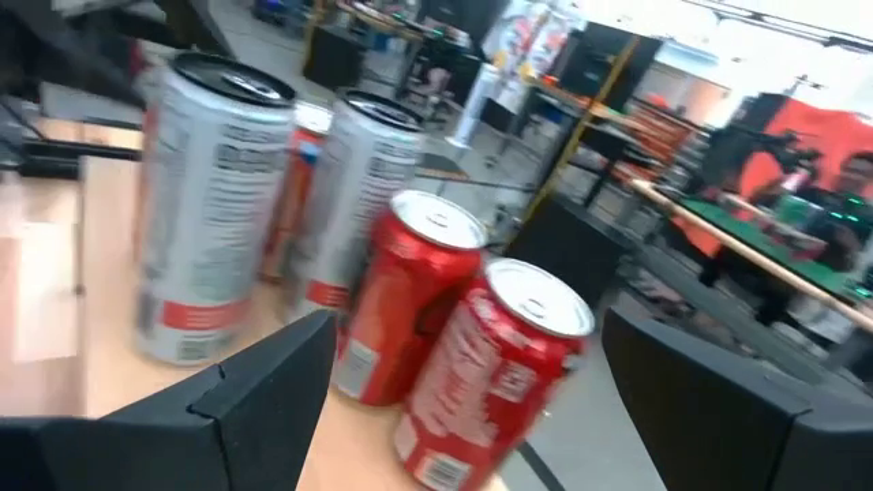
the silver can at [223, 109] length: 16 cm
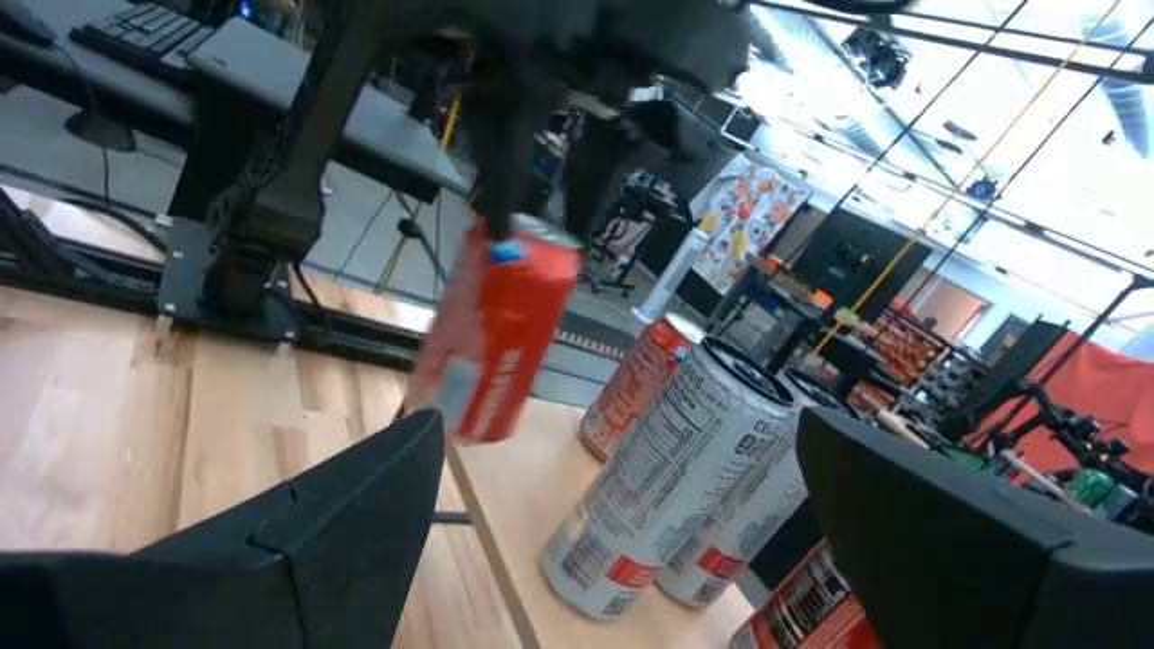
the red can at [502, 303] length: 13 cm
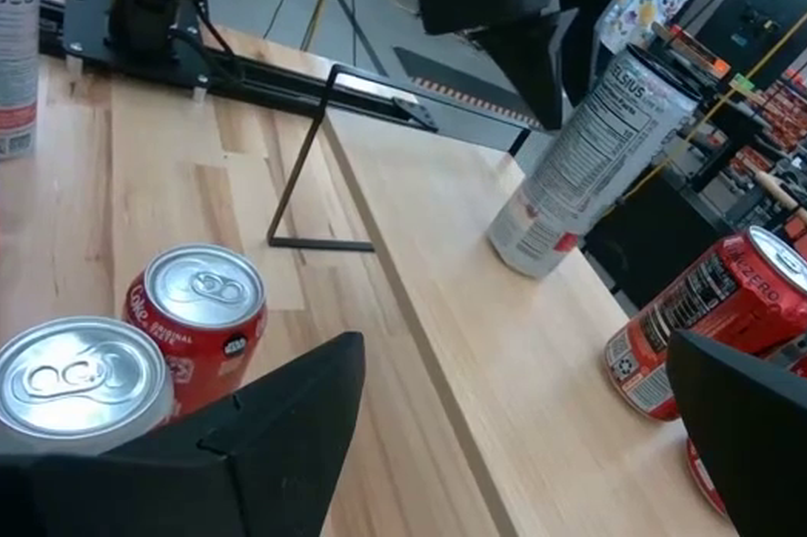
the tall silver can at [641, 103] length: 16 cm
